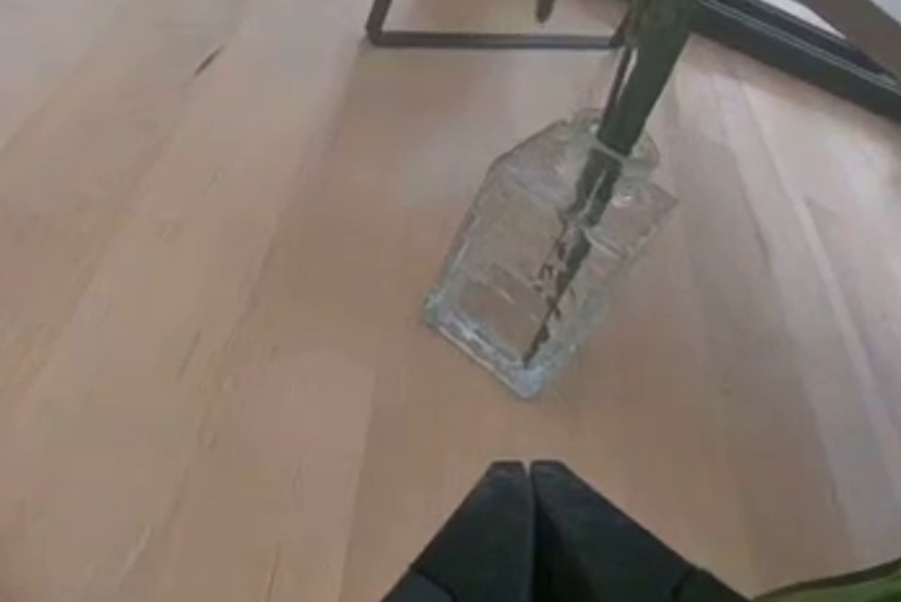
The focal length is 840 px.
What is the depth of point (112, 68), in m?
0.33
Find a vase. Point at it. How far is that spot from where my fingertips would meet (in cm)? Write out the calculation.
Where the fingertips would meet: at (522, 515), depth ≈ 10.9 cm
Vase: at (566, 215), depth ≈ 25.7 cm
Ahead = object depth − fingertip depth = 25.7 − 10.9 = 14.8 cm
Right of the fingertips ≈ 2.8 cm
Down from the fingertips ≈ -6.7 cm
Straight-line distance = √(ahead² + right² + down²) = √(14.8² + 2.8² + (-6.7)²) = 16.5 cm
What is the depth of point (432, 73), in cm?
41.8
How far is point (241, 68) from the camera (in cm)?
35.9
